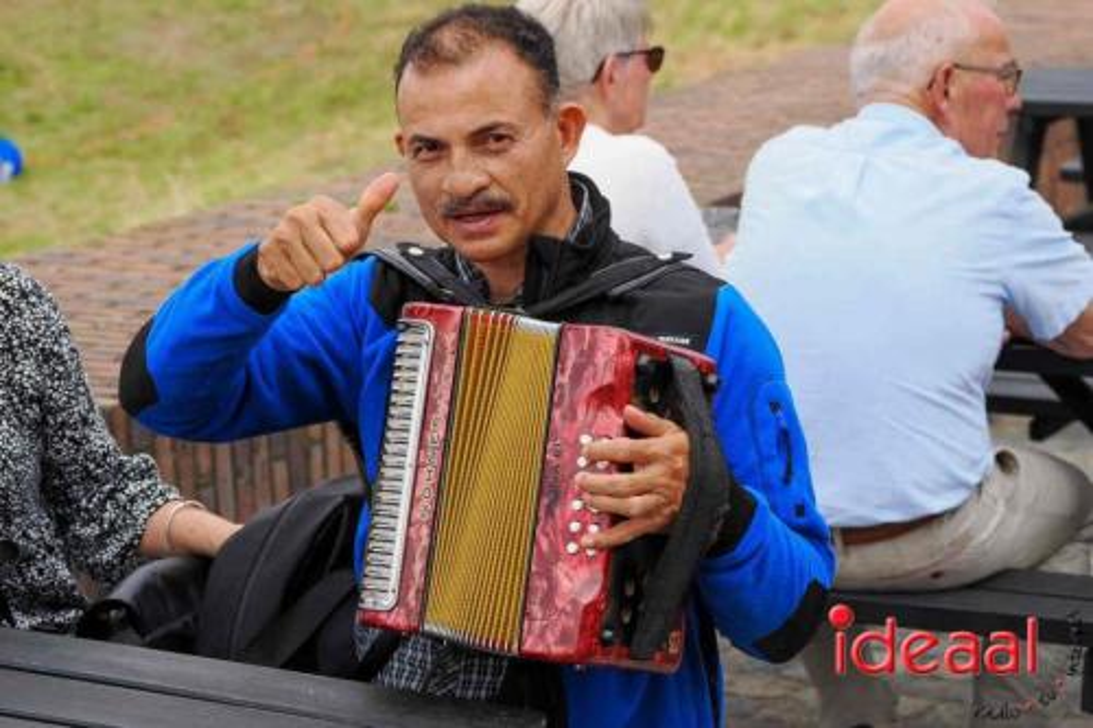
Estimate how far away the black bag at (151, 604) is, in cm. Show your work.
Endpoints: (77, 625), (196, 624)
Actual size ≈ 17.5 cm
Apparent size = √((196 − 77)² + (625 − 624)²) = 119 px
Focal length ≈ 4250 px
Depth = focal length × actual size / apparent size = 4250 × 17.5 / 119 = 625.0 cm
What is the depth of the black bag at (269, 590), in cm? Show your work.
Endpoints: (345, 477), (345, 677)
Actual size ≈ 28.8 cm
Apparent size = 677 − 477 = 200 px
Depth = focal length × actual size / apparent size = 4250 × 28.8 / 200 = 612.0 cm
